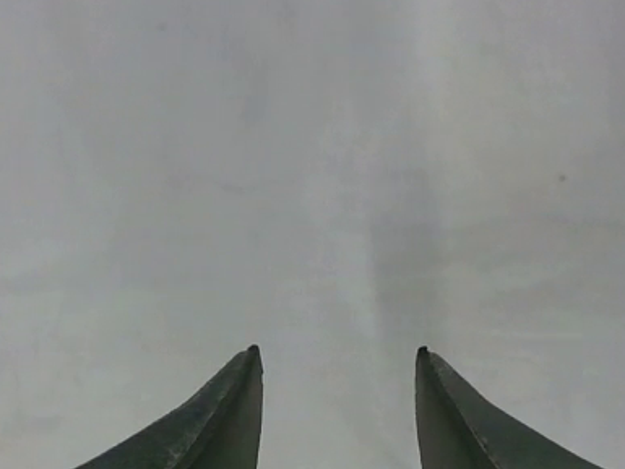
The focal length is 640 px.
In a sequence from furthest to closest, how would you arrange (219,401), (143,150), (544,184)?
(143,150), (544,184), (219,401)

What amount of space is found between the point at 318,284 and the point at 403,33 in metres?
0.090

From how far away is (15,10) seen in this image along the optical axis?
0.779 feet

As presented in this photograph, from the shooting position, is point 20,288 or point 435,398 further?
point 20,288

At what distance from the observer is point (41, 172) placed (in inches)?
9.38

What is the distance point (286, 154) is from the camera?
0.737ft

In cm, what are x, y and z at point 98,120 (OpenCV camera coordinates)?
(-7.6, -4.0, 23.4)

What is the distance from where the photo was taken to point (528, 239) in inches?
8.41

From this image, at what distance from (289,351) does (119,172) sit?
0.089 meters

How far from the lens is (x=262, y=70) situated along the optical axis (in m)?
0.225

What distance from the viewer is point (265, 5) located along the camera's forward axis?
0.734ft

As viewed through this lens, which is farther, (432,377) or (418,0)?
(418,0)

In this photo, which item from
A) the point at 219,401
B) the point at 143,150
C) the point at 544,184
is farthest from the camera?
the point at 143,150

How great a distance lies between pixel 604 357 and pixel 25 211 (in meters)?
0.215

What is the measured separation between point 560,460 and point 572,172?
0.149 m

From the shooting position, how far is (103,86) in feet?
0.766

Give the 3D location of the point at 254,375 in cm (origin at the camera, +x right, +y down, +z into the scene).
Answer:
(-1.2, 2.9, 13.1)

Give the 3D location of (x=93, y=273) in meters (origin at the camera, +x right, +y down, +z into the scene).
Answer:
(-0.080, 0.015, 0.237)

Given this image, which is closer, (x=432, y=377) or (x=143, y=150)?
(x=432, y=377)

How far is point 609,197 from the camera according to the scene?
20.9 centimetres

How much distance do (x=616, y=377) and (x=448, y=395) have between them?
131mm

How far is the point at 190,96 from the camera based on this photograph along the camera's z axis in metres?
0.229
